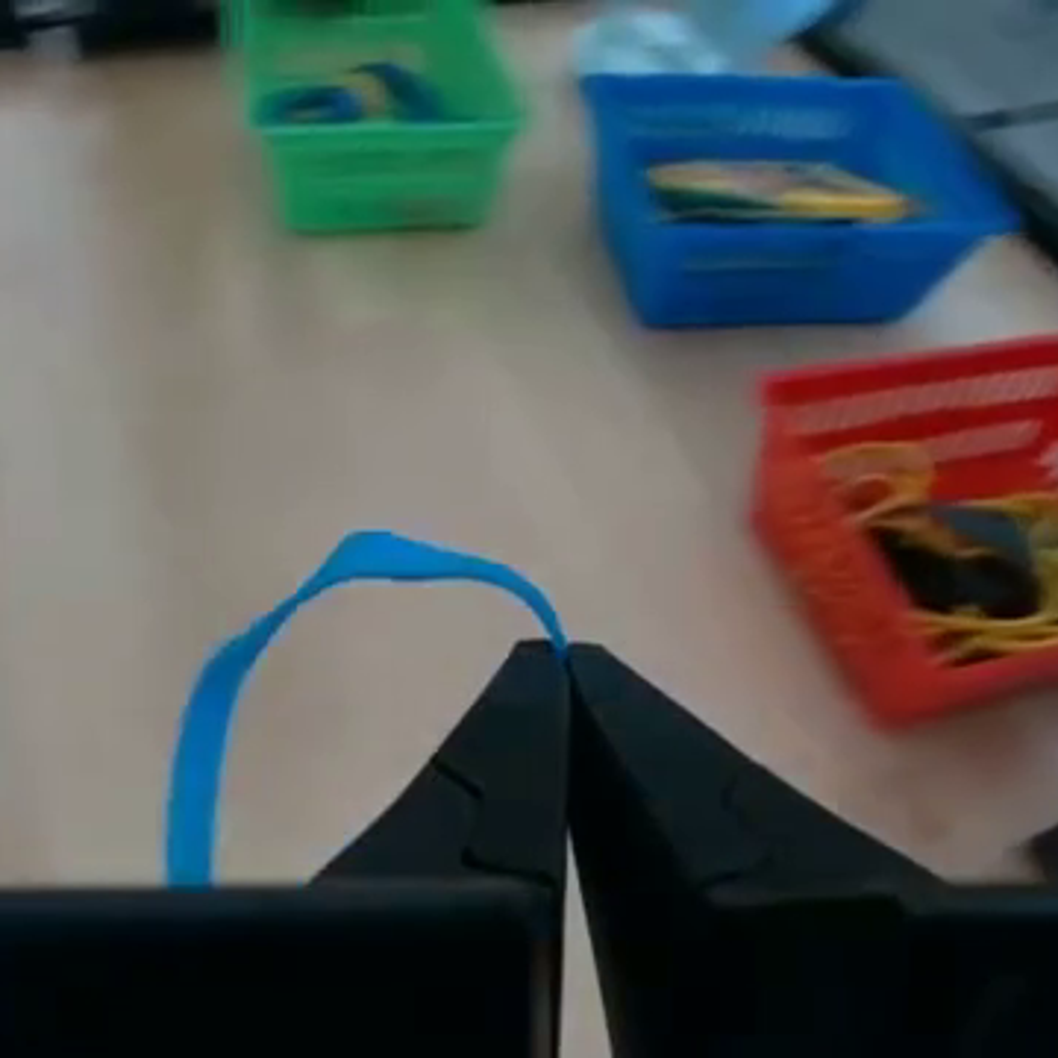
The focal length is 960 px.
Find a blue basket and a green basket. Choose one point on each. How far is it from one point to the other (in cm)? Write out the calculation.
Blue basket: pixel (709, 274), depth ≈ 37.3 cm
Green basket: pixel (383, 174), depth ≈ 39.3 cm
Difference across the image ≈ 13.8 cm
Depth difference = 39.3 - 37.3 = 2.0 cm
Distance = √(difference across the image² + depth difference²) = √(13.8² + 2.0²) = 13.9 cm
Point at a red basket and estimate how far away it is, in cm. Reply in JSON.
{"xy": [1044, 412], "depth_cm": 35.6}
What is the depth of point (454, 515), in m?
0.329
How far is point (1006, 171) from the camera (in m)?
0.480
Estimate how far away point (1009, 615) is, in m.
0.279
